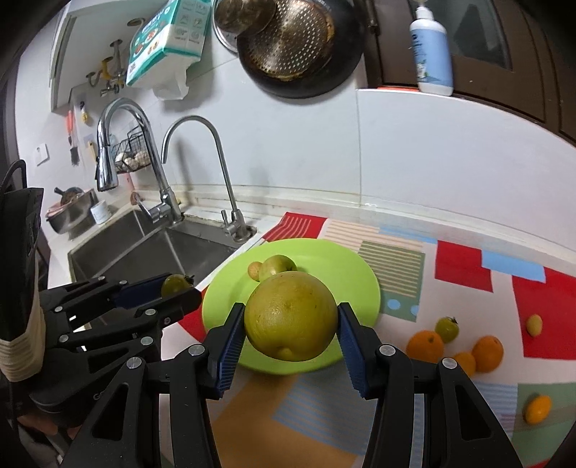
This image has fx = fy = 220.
is the patterned mat @ <461, 266> closer than 100 millimeters to the camera no
closer one? the surface at <271, 369> / the big yellow-green citrus fruit @ <291, 316> big yellow-green citrus fruit @ <291, 316>
Along the viewing direction, how far away is the surface at <459, 342>? Report lengths in mm. Leave out the unit. 183
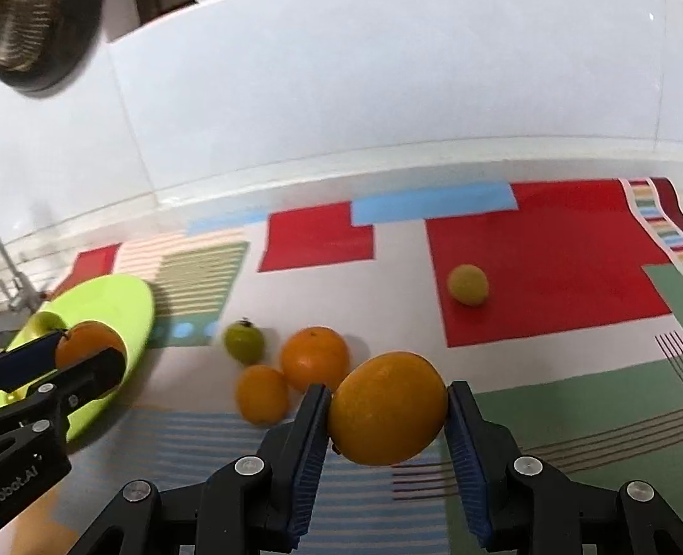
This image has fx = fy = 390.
is the green persimmon @ <245, 341> closer than 200 millimeters to the camera no
closer one? the surface at <221, 362> / the surface at <96, 359> surface at <96, 359>
Along the viewing direction, how far away is the small yellow-green fruit @ <468, 284>? Report lengths in mm. Leave out the unit. 256
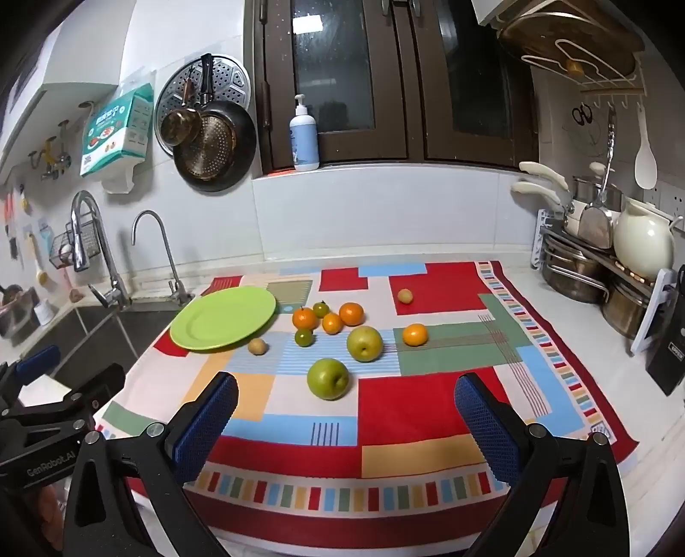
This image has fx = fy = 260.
is the glossy round green plate @ <223, 319> closer than 1000 millimeters to the camera yes
closer one? the paler yellow-green apple @ <364, 343> / the patchwork cloth @ <385, 429> patchwork cloth
Along the viewing direction, how far away is the dull brown oval fruit @ <257, 346>? Report lengths in mm. Leave out the unit. 381
